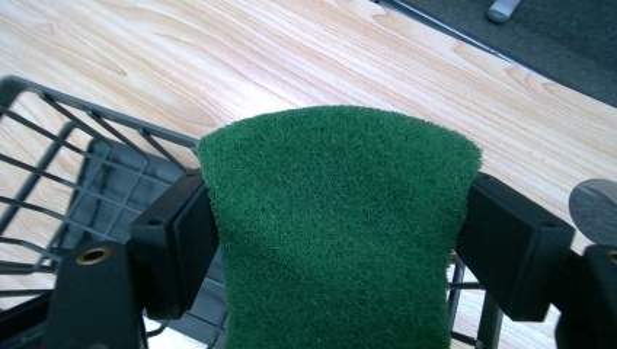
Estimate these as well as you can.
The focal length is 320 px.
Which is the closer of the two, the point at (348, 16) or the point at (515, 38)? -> The point at (348, 16)
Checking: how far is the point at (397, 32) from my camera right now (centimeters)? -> 27.4cm
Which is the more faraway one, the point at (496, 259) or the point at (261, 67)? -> The point at (261, 67)
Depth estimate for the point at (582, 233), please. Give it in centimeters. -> 21.4cm
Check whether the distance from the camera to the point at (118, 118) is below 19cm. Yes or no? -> Yes
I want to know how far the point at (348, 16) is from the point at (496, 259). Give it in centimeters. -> 26.1cm
